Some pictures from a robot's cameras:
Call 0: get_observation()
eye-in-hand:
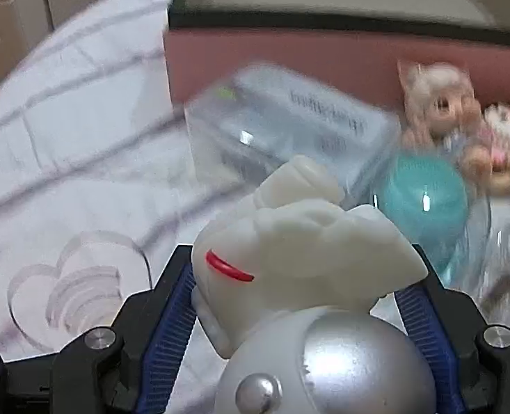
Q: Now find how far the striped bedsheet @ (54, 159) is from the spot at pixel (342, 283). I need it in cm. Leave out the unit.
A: 18
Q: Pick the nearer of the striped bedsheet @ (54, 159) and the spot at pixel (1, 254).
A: spot at pixel (1, 254)
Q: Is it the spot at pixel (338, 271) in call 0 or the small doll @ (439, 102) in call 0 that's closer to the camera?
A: spot at pixel (338, 271) in call 0
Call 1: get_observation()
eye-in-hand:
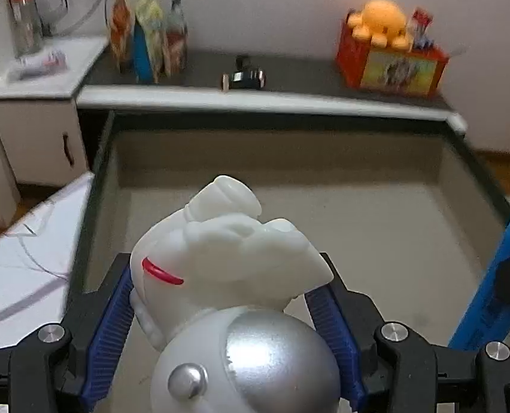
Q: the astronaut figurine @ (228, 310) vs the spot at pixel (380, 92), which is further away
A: spot at pixel (380, 92)
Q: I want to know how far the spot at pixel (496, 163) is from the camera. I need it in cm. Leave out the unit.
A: 161
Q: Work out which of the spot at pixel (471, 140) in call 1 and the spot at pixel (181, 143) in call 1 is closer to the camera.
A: spot at pixel (181, 143) in call 1
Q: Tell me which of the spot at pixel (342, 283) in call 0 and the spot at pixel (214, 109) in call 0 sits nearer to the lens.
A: spot at pixel (342, 283) in call 0
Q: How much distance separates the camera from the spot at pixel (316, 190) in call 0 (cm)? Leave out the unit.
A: 9
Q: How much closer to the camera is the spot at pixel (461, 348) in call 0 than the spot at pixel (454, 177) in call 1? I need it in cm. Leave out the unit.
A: 21
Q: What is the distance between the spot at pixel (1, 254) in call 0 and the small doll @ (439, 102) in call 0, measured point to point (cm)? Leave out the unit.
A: 23
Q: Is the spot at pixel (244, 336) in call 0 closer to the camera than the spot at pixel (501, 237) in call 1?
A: yes
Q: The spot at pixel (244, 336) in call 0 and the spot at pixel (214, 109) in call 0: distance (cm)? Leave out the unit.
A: 13
